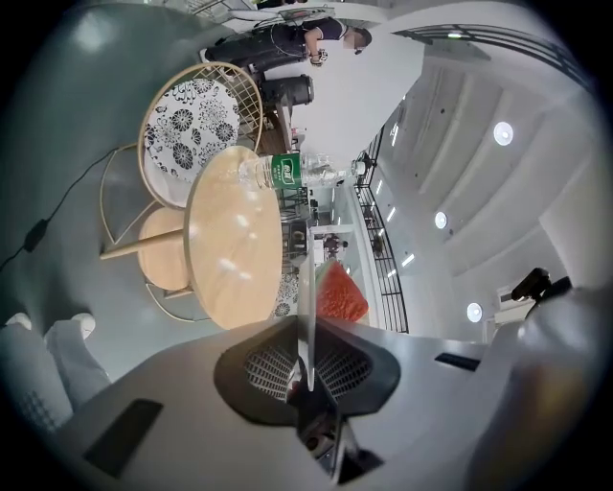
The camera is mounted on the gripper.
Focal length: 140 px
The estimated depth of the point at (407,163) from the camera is 4735 millimeters.
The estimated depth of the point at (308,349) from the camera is 94 millimeters.
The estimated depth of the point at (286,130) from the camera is 1349 millimeters.
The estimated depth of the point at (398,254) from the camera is 4904 millimeters.
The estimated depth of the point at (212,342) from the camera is 62 millimeters.
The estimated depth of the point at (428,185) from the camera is 4146 millimeters.
